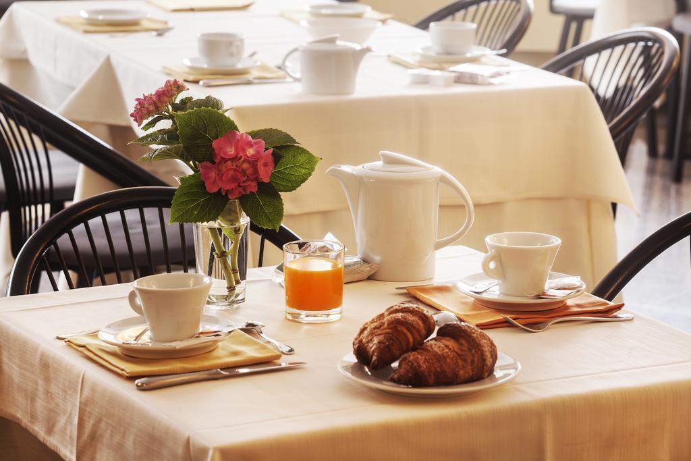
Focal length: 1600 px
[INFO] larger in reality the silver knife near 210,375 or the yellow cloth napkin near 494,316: yellow cloth napkin
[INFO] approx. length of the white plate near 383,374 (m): 0.19
